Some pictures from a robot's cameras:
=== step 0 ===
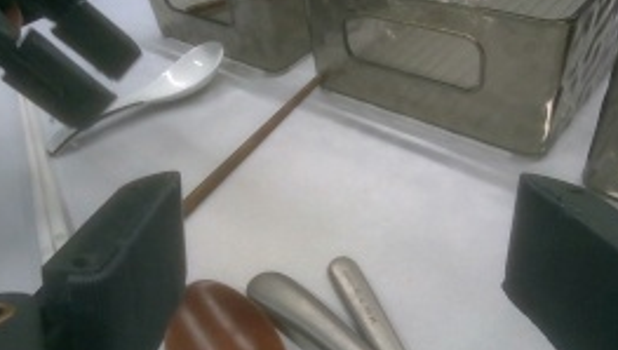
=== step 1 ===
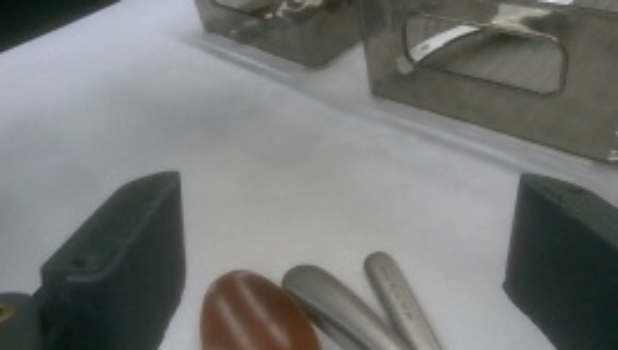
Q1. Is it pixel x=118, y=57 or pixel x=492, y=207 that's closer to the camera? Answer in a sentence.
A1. That would be pixel x=492, y=207.

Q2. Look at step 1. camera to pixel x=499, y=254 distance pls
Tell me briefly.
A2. About 219 millimeters from the camera.

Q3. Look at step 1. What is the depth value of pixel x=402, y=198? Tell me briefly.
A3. 254 millimeters, roughly.

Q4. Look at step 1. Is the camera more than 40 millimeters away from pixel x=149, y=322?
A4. yes

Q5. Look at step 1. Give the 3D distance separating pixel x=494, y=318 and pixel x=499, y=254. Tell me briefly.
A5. Roughly 31 millimeters in a straight line.

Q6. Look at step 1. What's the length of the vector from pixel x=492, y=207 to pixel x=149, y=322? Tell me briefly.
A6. Around 193 millimeters.

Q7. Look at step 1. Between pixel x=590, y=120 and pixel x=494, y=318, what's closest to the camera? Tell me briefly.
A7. Looks like pixel x=494, y=318.

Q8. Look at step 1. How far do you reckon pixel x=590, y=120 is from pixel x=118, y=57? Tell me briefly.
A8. Looks like 364 millimeters.

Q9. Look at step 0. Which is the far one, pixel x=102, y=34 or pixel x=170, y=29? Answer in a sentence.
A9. My answer is pixel x=170, y=29.

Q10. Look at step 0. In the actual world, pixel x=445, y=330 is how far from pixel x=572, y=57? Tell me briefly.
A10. Somewhere around 129 millimeters.

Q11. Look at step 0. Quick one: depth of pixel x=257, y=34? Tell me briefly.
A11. 343 millimeters.

